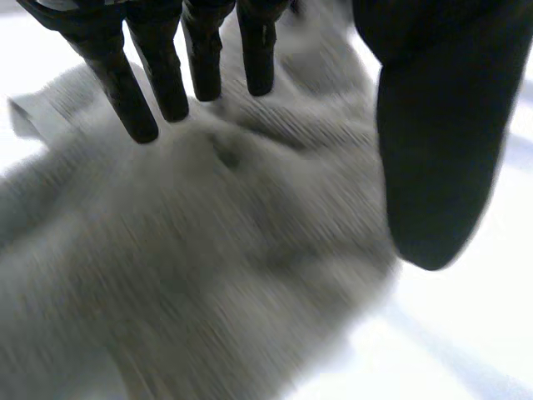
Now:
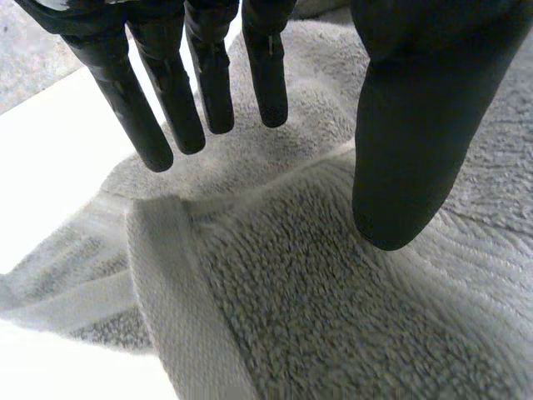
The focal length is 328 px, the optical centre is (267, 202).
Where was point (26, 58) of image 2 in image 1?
out of view
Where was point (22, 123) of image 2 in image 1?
out of view
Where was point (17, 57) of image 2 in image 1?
out of view
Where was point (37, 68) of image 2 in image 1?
out of view
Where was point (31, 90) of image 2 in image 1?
out of view
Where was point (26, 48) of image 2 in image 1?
out of view
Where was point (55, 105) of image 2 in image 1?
out of view
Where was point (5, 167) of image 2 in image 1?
out of view
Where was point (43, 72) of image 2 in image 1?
out of view
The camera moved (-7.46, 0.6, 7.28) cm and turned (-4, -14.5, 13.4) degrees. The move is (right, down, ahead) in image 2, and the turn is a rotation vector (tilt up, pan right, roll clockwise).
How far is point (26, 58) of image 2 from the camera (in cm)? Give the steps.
In image 1: out of view, so can't triangulate
Depth ≈ 55.8 cm
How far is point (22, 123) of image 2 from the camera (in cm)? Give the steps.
In image 1: out of view, so can't triangulate
Depth ≈ 49.9 cm
